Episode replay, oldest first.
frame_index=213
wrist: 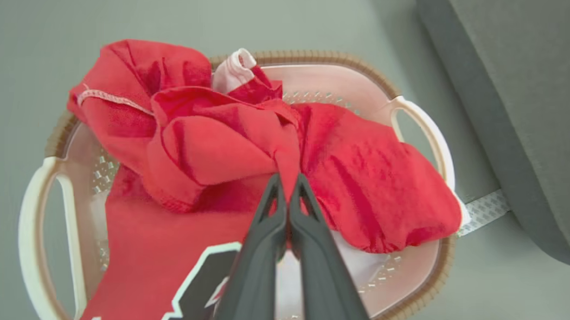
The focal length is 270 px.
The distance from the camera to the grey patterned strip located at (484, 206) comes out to 43.1 cm.
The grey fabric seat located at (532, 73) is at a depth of 30.0 cm.
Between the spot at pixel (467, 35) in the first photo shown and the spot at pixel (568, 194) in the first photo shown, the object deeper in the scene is the spot at pixel (467, 35) in the first photo shown.
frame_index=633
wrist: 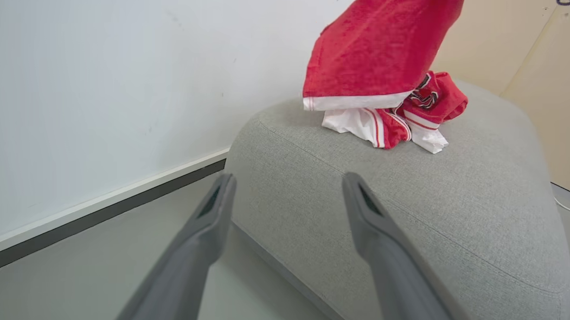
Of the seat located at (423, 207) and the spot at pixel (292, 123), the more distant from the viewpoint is the spot at pixel (292, 123).
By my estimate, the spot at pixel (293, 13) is 74.2 cm from the camera.
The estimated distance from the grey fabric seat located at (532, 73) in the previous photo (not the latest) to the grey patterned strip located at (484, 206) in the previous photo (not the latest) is 22.7 cm.
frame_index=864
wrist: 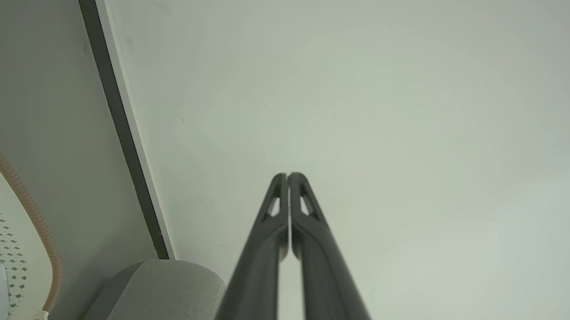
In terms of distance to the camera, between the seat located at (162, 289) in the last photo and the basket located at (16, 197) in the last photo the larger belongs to the seat.
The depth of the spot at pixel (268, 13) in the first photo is 44.9 cm.
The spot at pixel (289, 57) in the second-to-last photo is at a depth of 83.1 cm.
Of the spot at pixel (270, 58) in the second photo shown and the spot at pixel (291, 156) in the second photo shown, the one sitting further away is the spot at pixel (270, 58) in the second photo shown.
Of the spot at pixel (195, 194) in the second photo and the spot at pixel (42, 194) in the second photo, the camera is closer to the spot at pixel (42, 194) in the second photo.
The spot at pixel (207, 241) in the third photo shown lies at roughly 95.5 cm from the camera.
